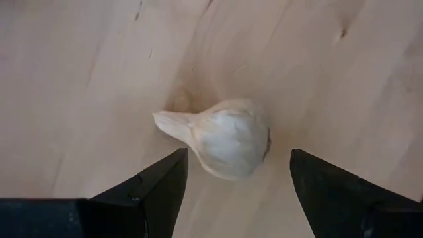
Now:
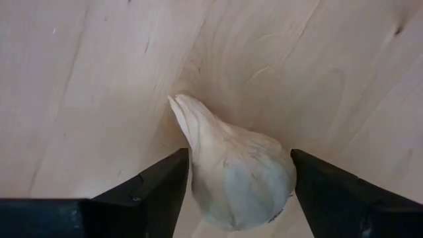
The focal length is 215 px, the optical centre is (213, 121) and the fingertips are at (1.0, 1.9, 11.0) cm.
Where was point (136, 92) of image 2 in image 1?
[142, 91]
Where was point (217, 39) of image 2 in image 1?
[205, 46]
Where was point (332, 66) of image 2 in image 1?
[294, 62]
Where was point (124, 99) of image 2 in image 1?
[133, 97]
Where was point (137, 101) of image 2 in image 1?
[144, 98]
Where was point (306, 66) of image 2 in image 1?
[274, 63]
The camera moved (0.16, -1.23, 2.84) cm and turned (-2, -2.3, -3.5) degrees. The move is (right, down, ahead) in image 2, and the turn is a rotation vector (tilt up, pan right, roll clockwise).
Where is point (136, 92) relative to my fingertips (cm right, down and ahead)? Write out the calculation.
Same point in image 1: (142, 91)
Lens distortion: small
Corrected for the turn = (142, 91) rotated by (2, 2.3, 3.5) degrees = (153, 80)
Disparity in x = 153 − 136 = 17 px
Pixels from centre = 153 − 213 = -60 px
Depth = (focal length × move right − pixels from centre × move ahead) / disparity = (215 × 0.16 − (-60) × 2.84) / 17 = (34.4 − (-170.4)) / 17 = 204.8 / 17 = 12.0 cm
Right of the camera = (x − centre x) × depth / focal length = (136 − 213) × 12.0 / 215 = -4.3 cm
Down from the camera = (y − centre y) × depth / focal length = (92 − 121) × 12.0 / 215 = -1.6 cm
From the fingertips = (right, down, depth) − fingertips = (-4.3, -1.6, 12.0) − (1.0, 1.9, 11.0) = (-5.3, -3.5, 1.0) cm
Would closing now pinch that exact spot? no
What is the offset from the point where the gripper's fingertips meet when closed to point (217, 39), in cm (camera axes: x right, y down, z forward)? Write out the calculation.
Same point in image 1: (205, 46)
Lens distortion: small
Corrected for the turn = (205, 46) rotated by (2, 2.3, 3.5) degrees = (218, 37)
Disparity in y = 37 − 39 = -2 px, too small to triangulate
Depth ≈ 10.6 cm
Right of the camera = (x − centre x) × depth / focal length = (217 − 213) × 10.6 / 215 = 0.2 cm
Down from the camera = (y − centre y) × depth / focal length = (39 − 121) × 10.6 / 215 = -4.0 cm
From the fingertips = (right, down, depth) − fingertips = (0.2, -4.0, 10.6) − (1.0, 1.9, 11.0) = (-0.8, -5.9, -0.4) cm
Would closing now pinch that exact spot? no
